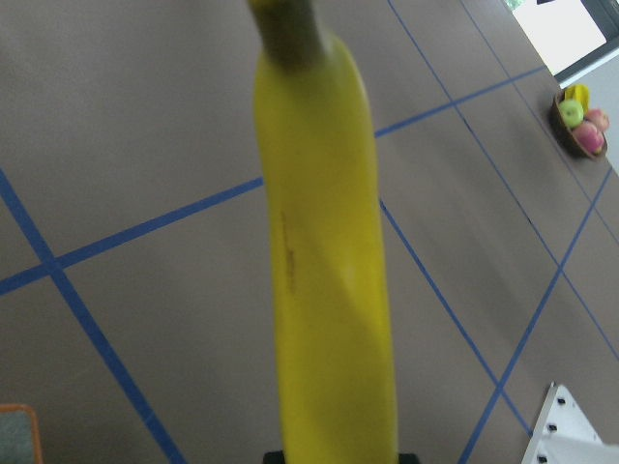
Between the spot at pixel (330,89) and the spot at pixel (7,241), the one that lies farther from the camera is the spot at pixel (7,241).
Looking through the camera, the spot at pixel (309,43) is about 10.6 cm away.
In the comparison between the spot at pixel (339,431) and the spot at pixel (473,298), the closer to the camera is the spot at pixel (339,431).
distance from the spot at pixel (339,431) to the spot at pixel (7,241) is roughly 31.8 cm
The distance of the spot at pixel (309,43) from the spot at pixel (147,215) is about 33.7 cm.
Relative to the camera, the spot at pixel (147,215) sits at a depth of 40.7 cm.
